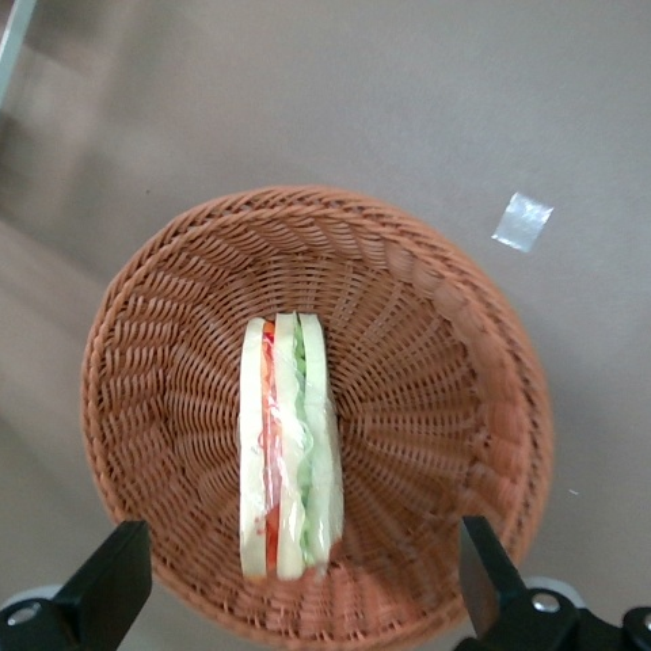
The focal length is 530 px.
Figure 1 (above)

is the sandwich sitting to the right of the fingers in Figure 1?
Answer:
no
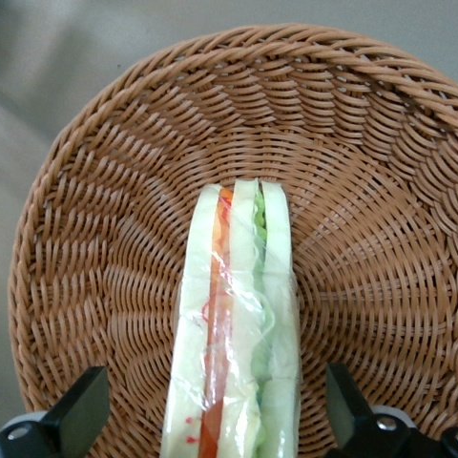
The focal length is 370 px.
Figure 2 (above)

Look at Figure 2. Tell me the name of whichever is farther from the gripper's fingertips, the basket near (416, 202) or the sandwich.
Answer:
the basket
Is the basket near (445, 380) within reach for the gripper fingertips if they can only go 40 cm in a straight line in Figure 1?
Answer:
yes
